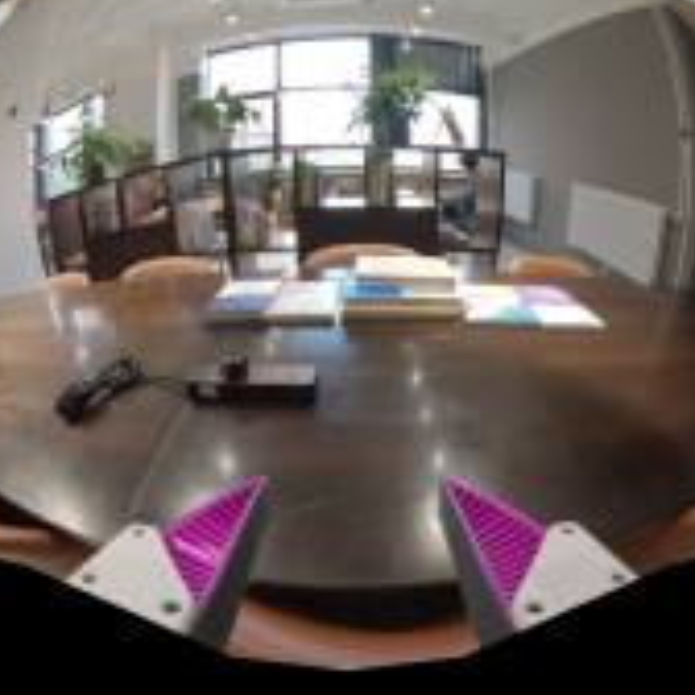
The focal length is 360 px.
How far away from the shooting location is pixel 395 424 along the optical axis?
511mm

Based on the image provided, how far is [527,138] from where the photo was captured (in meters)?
4.14

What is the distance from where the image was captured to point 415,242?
1.93 meters

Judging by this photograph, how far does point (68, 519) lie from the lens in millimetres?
318

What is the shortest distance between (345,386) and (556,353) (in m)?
0.45

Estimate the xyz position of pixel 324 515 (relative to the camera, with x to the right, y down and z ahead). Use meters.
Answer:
(-0.026, 0.189, 0.377)

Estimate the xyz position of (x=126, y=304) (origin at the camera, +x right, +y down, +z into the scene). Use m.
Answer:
(-0.685, -0.132, 0.965)

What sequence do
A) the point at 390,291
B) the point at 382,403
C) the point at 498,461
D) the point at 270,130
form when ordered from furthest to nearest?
the point at 270,130
the point at 390,291
the point at 382,403
the point at 498,461

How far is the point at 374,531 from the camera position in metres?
0.35

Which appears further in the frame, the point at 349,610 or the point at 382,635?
the point at 349,610

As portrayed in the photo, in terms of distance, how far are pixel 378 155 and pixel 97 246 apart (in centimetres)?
195.0

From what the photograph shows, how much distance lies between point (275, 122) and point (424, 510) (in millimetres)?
6775

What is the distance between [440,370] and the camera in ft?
2.07

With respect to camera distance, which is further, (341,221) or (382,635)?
(341,221)

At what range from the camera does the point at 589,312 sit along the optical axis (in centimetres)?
85.8

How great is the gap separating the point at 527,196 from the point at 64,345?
5.41 m

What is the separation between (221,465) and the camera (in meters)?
0.44

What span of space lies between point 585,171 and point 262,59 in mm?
5636

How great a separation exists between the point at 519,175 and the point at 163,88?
6244mm

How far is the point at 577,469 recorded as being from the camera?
1.315ft

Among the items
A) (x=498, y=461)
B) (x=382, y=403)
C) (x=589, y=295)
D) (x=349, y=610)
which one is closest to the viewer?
(x=349, y=610)

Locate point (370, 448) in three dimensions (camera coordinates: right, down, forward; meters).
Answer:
(0.030, 0.135, 0.469)

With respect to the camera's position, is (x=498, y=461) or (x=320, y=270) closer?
(x=498, y=461)
